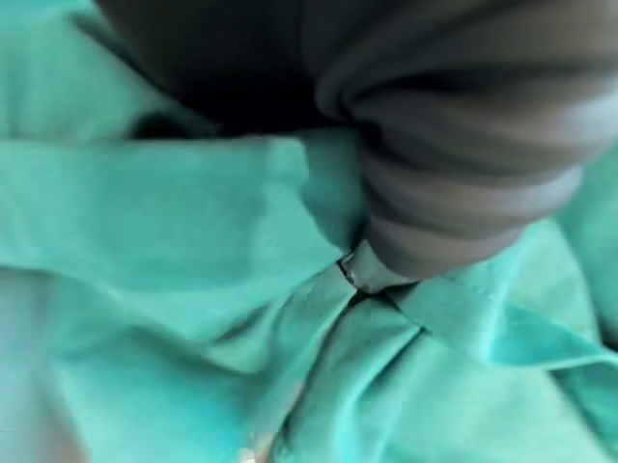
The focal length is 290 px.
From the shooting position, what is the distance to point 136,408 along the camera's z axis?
119 mm

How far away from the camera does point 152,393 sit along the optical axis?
0.12 meters

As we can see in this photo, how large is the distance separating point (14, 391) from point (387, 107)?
177 millimetres

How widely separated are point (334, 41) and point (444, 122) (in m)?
0.03

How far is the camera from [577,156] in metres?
0.06

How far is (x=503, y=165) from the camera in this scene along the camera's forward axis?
66 mm

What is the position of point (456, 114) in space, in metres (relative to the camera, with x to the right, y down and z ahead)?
(0.030, -0.027, 0.062)

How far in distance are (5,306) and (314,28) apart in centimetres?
15.9

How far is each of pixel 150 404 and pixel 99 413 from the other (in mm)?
20

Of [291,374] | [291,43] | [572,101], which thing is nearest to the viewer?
[572,101]

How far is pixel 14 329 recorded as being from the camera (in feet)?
0.40

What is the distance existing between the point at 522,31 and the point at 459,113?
0.02 meters

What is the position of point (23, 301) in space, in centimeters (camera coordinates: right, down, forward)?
(-12.4, 2.6, 12.3)

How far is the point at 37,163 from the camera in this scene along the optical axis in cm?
9.6

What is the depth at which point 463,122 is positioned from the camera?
62 millimetres

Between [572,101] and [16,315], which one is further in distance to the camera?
[16,315]

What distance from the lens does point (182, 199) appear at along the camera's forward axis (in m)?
0.10

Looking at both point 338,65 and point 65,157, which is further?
point 65,157

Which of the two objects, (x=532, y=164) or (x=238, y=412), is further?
(x=238, y=412)

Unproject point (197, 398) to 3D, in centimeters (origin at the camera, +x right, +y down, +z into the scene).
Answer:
(-4.9, 6.5, 11.9)

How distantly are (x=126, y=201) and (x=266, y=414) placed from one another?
9.6 cm

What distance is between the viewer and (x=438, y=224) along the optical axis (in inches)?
3.37

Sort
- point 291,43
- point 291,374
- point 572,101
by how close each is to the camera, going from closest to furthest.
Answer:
point 572,101 < point 291,43 < point 291,374
